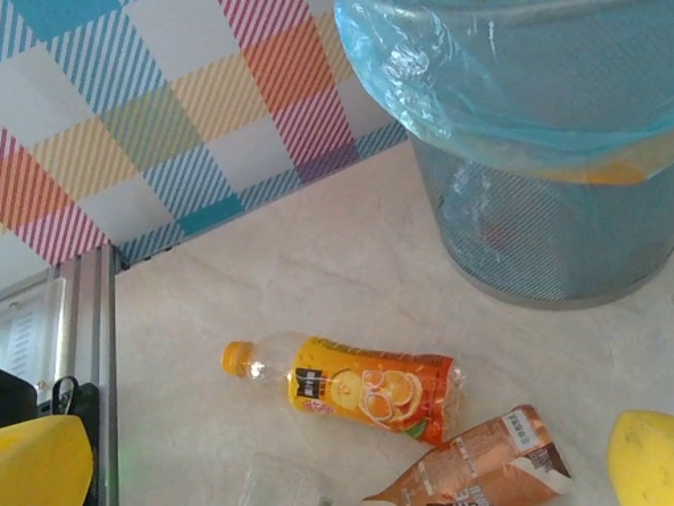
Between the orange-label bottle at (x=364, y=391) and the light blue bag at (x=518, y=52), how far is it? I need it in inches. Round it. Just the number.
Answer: 10
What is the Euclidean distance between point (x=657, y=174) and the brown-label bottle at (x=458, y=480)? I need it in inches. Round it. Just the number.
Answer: 9
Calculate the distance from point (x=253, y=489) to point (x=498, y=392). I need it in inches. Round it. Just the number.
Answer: 8
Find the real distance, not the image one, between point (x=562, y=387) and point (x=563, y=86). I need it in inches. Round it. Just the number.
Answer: 10
